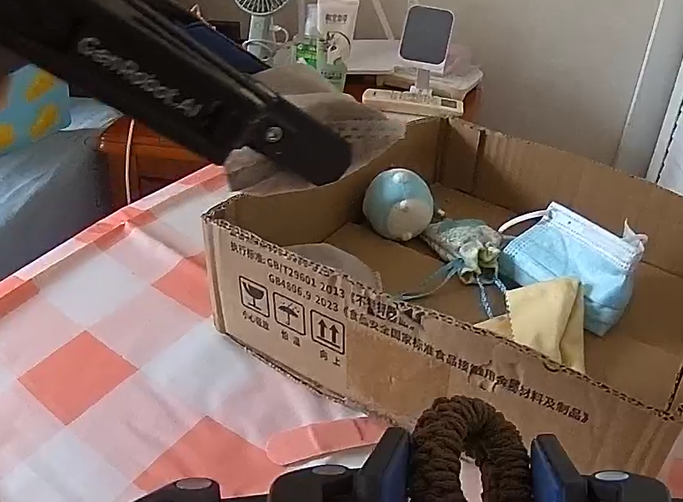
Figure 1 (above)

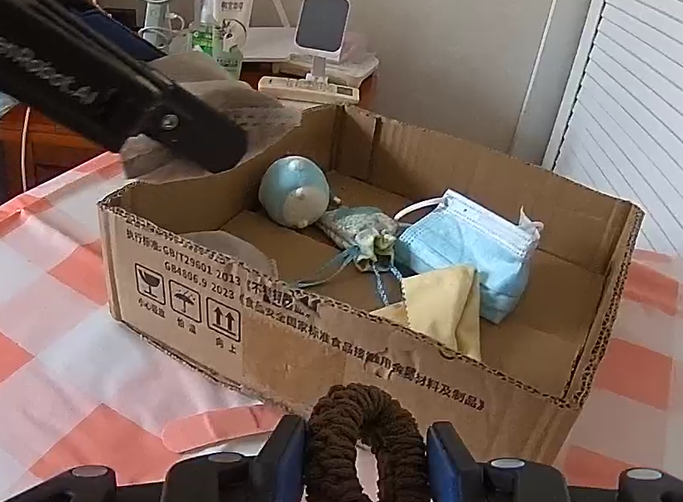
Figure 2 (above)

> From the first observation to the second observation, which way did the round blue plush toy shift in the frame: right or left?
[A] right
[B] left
B
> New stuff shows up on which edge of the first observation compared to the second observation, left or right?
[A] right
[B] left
B
